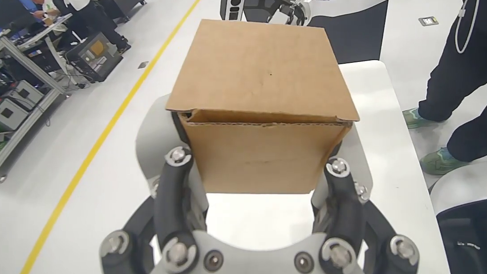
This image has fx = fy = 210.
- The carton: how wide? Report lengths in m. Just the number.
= 0.082
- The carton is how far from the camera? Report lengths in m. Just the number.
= 0.106
